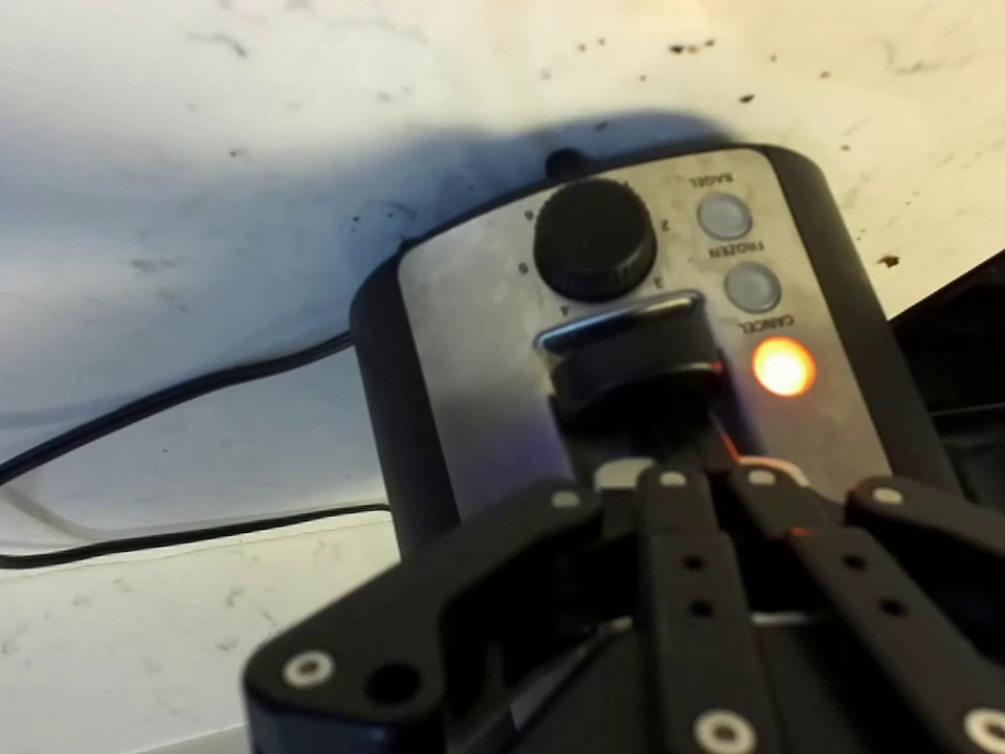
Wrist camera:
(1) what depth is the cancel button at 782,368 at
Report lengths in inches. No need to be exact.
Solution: 6 inches.
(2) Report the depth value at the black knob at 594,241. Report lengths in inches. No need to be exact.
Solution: 6 inches.
